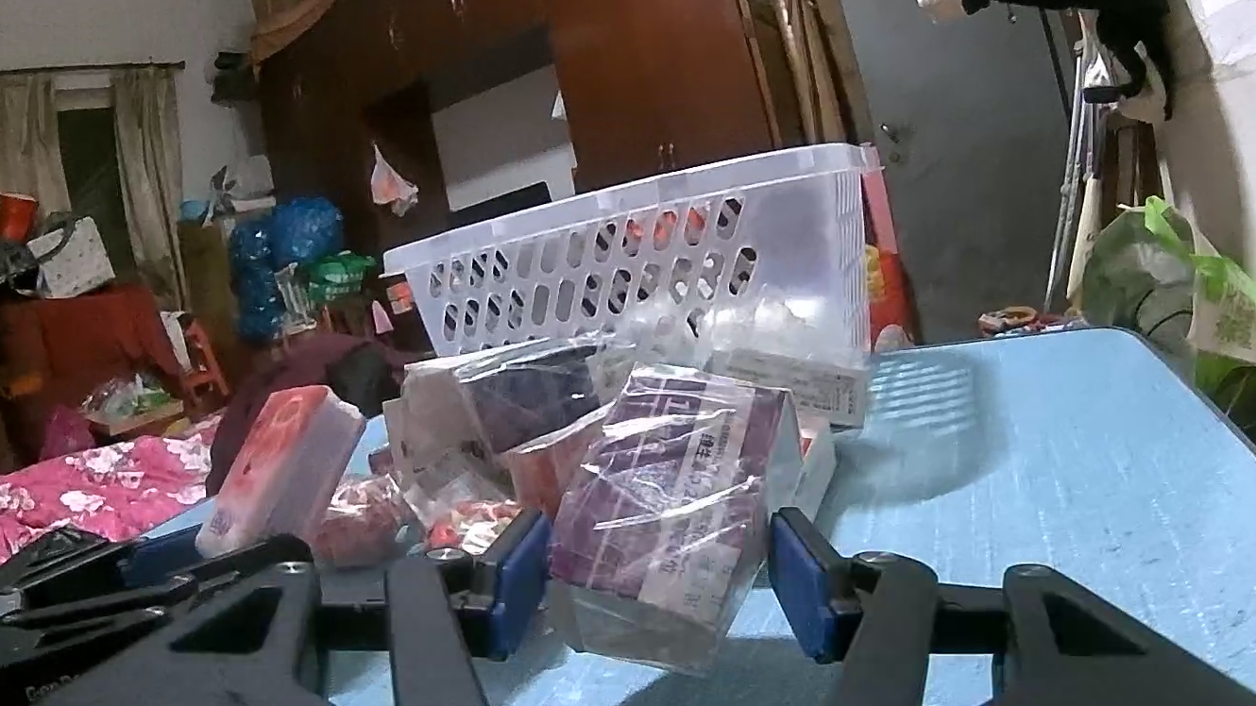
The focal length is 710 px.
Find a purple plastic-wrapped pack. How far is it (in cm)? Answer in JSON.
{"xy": [660, 529], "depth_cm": 12.8}
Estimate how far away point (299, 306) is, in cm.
300.2
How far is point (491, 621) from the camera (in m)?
0.097
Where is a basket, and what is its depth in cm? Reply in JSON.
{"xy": [681, 244], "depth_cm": 32.8}
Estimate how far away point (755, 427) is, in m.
0.143
